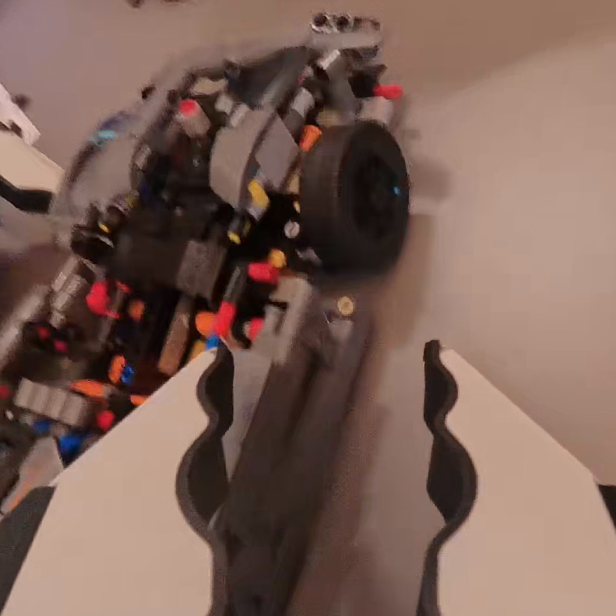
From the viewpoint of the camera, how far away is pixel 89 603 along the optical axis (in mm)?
70

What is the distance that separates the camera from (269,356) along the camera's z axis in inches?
6.73

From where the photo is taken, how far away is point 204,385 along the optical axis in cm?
11.5

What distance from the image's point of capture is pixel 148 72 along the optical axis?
34.5cm

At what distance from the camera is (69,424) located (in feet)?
0.566
